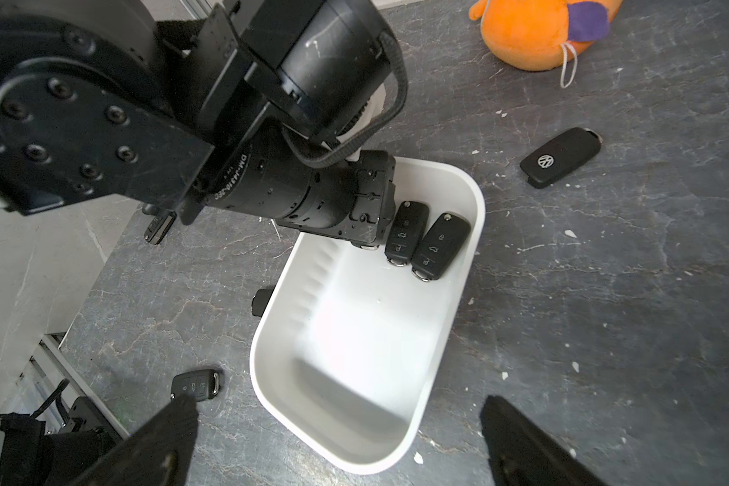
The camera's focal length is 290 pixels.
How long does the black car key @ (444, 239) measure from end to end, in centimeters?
6.9 cm
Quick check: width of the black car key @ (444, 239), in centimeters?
3.3 cm
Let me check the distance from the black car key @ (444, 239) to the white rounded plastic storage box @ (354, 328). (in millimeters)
126 mm
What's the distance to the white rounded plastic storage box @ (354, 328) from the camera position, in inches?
12.2 in
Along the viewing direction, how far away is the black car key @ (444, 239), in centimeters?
28.6 cm
